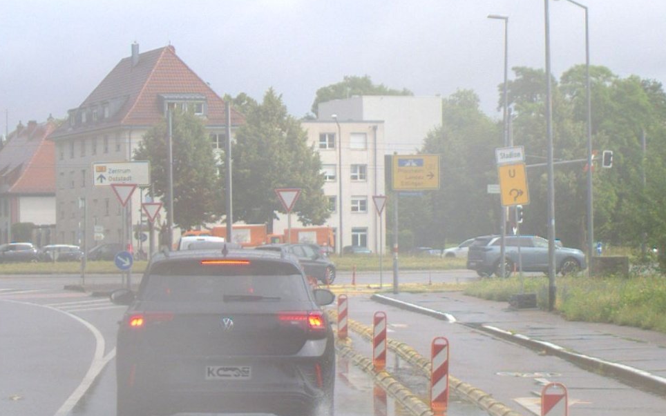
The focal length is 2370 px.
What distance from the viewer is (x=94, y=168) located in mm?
74479

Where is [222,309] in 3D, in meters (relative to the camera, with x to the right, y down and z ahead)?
(-0.86, 0.78, 18.29)

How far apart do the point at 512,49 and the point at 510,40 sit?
201mm

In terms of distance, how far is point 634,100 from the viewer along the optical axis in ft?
169

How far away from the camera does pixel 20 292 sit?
18122 mm

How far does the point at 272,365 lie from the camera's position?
18226 mm

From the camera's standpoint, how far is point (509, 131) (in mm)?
51638

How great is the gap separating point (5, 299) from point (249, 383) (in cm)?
199

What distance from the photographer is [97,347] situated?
18.1 m

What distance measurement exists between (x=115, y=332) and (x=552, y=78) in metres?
33.9

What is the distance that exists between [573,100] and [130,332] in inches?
1281

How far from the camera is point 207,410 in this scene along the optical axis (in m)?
18.1

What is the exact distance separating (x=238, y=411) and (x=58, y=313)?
5.16ft

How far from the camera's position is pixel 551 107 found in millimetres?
51496

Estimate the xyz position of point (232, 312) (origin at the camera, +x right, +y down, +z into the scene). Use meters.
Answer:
(-0.78, 0.80, 18.22)

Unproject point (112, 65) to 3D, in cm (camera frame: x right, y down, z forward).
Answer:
(-698, -449, 7471)

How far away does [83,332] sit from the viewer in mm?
18169
